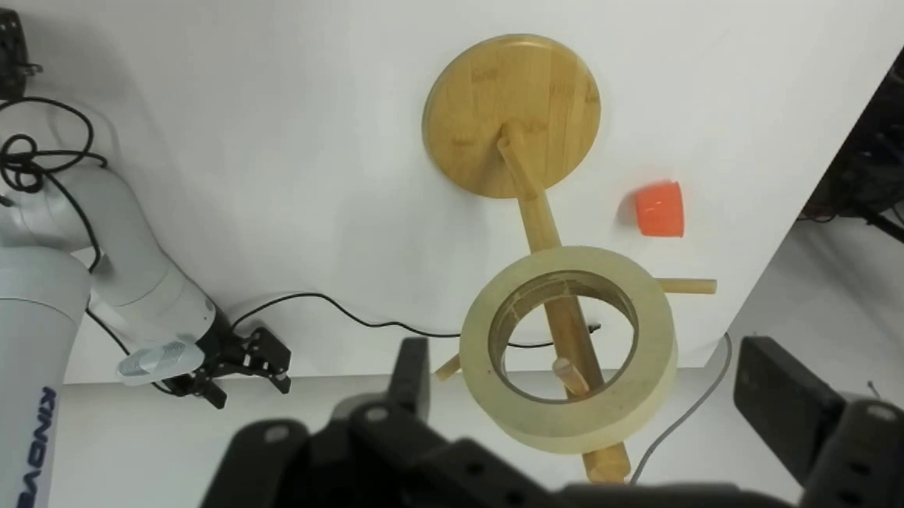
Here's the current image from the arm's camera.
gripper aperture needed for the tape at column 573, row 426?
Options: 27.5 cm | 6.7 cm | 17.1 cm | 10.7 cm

10.7 cm

